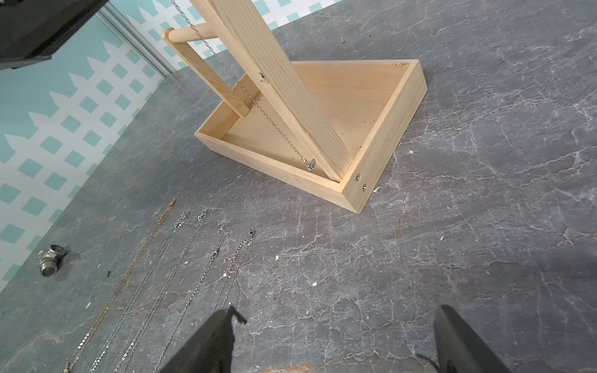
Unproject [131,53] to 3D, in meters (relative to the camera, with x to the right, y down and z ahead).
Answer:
(-0.460, -0.349, 0.856)

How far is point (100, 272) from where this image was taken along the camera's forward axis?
18.20 inches

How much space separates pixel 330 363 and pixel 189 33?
1.123ft

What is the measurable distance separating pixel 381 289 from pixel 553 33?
275mm

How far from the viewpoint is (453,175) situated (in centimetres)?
22.9

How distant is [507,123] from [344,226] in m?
0.163

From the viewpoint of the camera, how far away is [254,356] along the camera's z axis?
0.251m

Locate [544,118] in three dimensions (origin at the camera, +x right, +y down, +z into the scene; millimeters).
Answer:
(198, -51, 209)

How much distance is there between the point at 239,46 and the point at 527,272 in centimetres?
21.4

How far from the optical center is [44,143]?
27.79 inches

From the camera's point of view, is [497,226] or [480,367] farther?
[497,226]

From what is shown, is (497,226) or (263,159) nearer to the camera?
(497,226)

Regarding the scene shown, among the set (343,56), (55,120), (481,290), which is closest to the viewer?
(481,290)

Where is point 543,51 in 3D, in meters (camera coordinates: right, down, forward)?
(0.228, -0.117, 0.238)

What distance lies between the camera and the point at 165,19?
0.769 meters

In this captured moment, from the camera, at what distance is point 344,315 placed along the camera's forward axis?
0.736 feet

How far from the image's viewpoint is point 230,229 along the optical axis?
1.155ft

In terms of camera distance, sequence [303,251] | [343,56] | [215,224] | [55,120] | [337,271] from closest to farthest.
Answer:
1. [337,271]
2. [303,251]
3. [215,224]
4. [343,56]
5. [55,120]

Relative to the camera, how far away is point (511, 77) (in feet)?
0.799

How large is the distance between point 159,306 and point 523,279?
0.348 meters

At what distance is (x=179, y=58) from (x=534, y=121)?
0.896m

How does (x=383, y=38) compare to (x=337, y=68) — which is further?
(x=383, y=38)

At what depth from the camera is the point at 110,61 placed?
81.2cm
